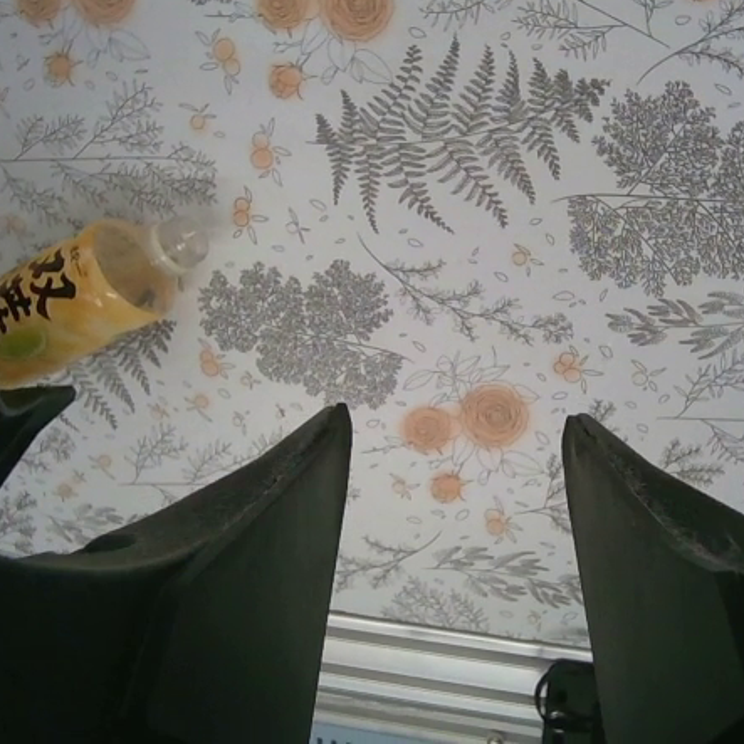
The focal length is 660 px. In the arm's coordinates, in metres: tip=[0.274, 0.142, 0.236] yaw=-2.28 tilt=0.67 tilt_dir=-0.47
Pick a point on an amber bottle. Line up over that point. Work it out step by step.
Amber bottle: pixel (66, 299)
Spot straight below the gripper: (537, 286)
Error right in the picture: about -0.242 m
Error up in the picture: about -0.005 m
Picture right, in the arm's axes = (cos(yaw), sin(yaw)) = (cos(-2.28), sin(-2.28)) = (-0.651, -0.759)
Picture up, in the arm's axes = (-sin(yaw), cos(yaw)) = (0.759, -0.651)
Move = error right * picture right + error up * picture up = -0.242 * (-0.651, -0.759) + (-0.005) * (0.759, -0.651) = (0.154, 0.187) m
Target = tip + move = (0.274, 0.142) + (0.154, 0.187) = (0.428, 0.329) m
Distance to move = sqrt(0.154^2 + 0.187^2) = 0.242 m
Lined up before the move (within 0.02 m)? 0.242 >= 0.02, so no
